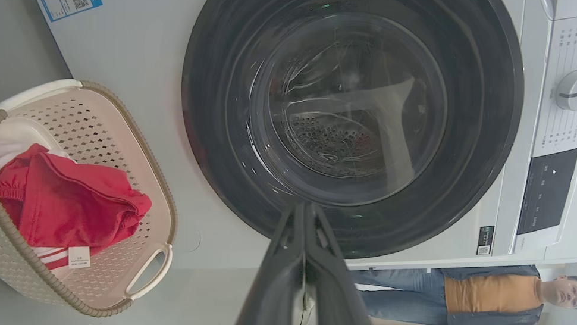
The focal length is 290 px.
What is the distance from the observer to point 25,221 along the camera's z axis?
13.43 inches

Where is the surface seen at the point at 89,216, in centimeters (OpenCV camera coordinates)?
(-25.5, 7.1, 38.1)

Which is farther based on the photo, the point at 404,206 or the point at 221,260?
the point at 221,260

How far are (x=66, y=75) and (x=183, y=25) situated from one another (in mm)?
225

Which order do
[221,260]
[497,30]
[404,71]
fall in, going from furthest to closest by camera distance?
1. [221,260]
2. [404,71]
3. [497,30]

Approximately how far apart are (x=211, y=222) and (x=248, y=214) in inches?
4.07

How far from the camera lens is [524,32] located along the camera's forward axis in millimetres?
325

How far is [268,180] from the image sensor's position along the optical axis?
1.564 ft

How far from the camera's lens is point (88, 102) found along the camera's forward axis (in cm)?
39.5

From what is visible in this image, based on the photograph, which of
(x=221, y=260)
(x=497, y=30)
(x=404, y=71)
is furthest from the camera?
(x=221, y=260)

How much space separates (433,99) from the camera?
40.5cm

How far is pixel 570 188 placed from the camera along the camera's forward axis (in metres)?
0.399

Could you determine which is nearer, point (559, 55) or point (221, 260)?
point (559, 55)

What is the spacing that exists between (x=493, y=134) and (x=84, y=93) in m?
0.530

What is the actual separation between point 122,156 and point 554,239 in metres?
0.716

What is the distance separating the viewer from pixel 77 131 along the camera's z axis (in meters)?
0.430

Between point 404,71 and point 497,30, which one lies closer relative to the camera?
point 497,30

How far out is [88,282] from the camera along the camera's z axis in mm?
442

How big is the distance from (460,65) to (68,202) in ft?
1.750

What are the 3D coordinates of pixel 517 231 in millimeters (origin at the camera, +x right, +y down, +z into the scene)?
(381, 115, 441)

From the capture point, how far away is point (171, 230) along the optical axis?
500 millimetres

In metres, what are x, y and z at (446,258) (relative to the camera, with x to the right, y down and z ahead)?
(0.285, 0.174, 0.489)

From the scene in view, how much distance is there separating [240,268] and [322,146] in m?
0.299
